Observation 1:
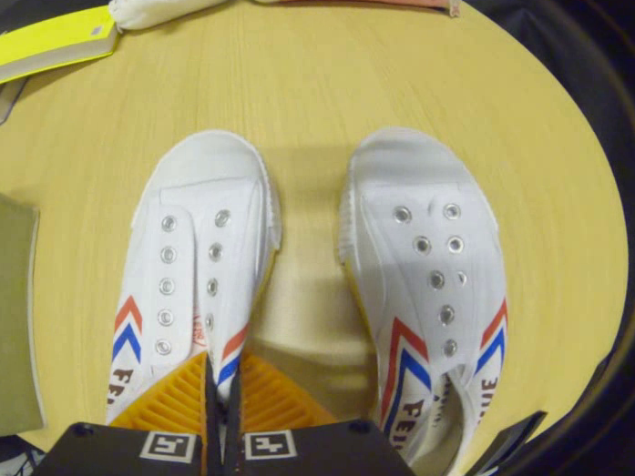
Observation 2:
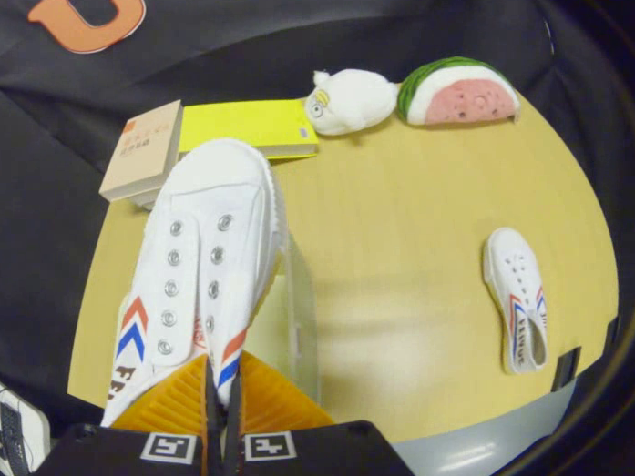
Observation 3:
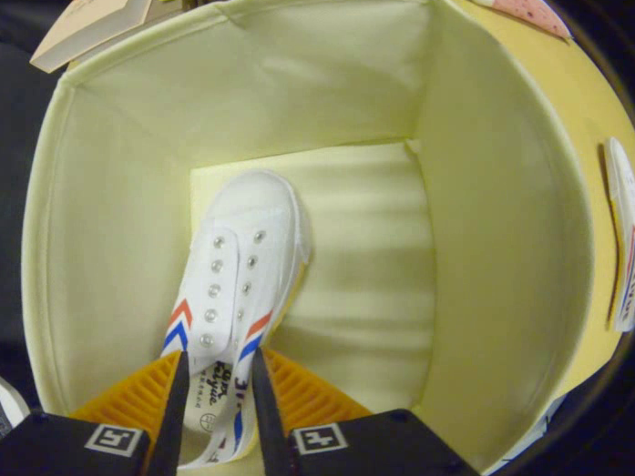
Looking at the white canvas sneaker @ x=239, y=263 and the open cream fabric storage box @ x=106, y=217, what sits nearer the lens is the open cream fabric storage box.
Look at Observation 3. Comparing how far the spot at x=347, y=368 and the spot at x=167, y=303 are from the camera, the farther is the spot at x=347, y=368.
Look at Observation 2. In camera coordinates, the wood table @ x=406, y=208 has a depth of 19.3 inches.
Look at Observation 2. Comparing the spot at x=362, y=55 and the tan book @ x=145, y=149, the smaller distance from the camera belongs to the tan book @ x=145, y=149.
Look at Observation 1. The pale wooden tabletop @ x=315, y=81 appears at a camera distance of 8.9 inches.
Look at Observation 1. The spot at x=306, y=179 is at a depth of 7.7 inches.
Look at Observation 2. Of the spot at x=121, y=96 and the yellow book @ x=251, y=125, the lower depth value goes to the yellow book @ x=251, y=125.
